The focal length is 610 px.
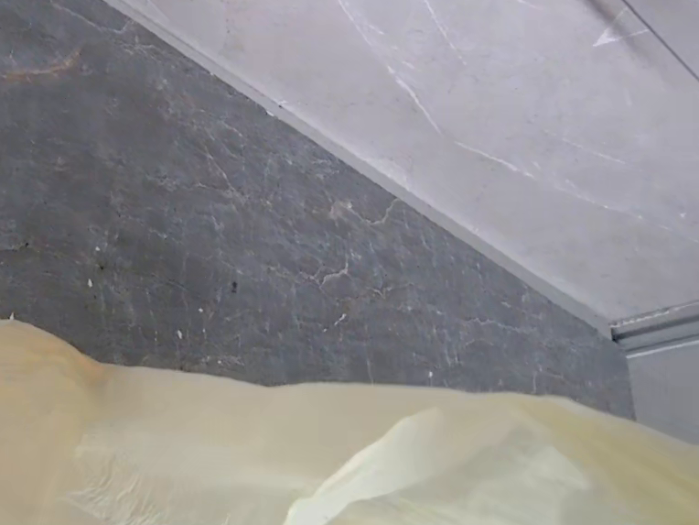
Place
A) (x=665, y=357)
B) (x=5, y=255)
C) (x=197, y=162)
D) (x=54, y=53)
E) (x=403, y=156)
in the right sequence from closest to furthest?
(x=5, y=255) < (x=54, y=53) < (x=197, y=162) < (x=403, y=156) < (x=665, y=357)

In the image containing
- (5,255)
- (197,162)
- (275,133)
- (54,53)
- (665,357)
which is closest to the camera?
(5,255)

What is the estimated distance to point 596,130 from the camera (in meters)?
0.642

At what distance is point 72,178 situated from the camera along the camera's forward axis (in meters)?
0.390

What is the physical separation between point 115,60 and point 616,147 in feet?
1.508

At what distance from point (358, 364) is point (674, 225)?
15.73 inches

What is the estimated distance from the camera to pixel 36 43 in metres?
0.402

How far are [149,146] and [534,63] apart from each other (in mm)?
323

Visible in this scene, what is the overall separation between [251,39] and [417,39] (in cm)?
13.6

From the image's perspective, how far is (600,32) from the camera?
21.82 inches

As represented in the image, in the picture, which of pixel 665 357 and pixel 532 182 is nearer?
pixel 532 182

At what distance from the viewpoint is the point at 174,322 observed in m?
0.415

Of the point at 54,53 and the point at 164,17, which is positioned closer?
the point at 54,53

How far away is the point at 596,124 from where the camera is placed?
636 mm

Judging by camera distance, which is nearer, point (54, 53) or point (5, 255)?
point (5, 255)

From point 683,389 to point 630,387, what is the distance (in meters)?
0.067

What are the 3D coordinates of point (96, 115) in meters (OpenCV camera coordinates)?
(-0.182, -0.101, 0.420)

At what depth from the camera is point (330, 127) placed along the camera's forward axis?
0.609m

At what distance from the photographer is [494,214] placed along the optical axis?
74.3 centimetres

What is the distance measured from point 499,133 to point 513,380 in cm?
23.4

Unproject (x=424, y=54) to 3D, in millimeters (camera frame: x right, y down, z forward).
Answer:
(54, -161, 562)

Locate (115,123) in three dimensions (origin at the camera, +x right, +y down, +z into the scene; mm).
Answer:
(-171, -97, 431)

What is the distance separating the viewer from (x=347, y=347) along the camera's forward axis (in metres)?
0.536
